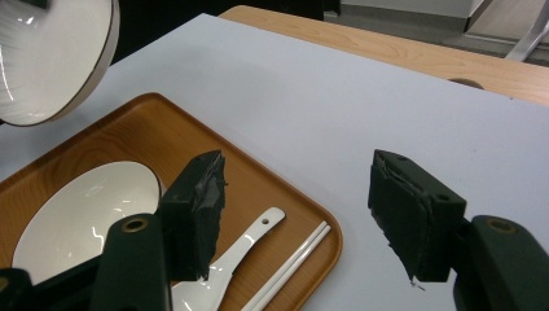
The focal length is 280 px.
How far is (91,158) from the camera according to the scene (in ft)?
1.20

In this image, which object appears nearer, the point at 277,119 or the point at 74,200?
the point at 74,200

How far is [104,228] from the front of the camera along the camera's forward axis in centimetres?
24.7

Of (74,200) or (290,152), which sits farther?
(290,152)

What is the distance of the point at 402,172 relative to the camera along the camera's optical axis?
3.24 inches

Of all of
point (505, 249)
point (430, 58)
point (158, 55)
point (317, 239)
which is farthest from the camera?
point (158, 55)

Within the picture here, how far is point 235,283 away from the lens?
0.22 meters

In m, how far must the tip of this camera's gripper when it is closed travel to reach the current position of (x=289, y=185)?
0.15

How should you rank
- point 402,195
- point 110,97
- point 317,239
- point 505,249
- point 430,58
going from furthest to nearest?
point 110,97, point 430,58, point 317,239, point 402,195, point 505,249

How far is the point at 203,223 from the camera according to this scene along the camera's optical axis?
0.245 feet

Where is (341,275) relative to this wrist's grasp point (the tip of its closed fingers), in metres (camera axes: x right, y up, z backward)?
(0.042, -0.085, -0.100)

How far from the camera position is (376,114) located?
31.8cm

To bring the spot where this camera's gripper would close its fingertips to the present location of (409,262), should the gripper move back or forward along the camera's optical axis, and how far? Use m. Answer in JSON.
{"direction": "back", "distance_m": 0.037}

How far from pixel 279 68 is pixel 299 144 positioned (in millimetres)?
164

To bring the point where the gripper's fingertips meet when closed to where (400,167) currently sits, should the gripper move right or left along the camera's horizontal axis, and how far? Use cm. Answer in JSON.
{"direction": "right", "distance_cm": 3.0}

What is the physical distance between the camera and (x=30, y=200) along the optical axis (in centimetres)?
33.8

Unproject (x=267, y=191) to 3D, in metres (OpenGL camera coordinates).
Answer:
(-0.006, -0.035, -0.275)

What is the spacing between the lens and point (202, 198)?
0.07 meters

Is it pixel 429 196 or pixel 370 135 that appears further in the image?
pixel 370 135

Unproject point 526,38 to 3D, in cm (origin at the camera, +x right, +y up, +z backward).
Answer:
(115.4, 53.4, -128.1)

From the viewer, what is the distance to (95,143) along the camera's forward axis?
38.7 centimetres

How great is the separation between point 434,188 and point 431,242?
0.045 feet

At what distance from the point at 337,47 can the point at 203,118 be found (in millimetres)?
251

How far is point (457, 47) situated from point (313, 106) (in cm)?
146.4

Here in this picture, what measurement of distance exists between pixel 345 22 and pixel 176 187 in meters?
2.02

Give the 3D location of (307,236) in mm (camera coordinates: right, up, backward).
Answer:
(28, -68, -235)

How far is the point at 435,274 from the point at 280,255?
171 millimetres
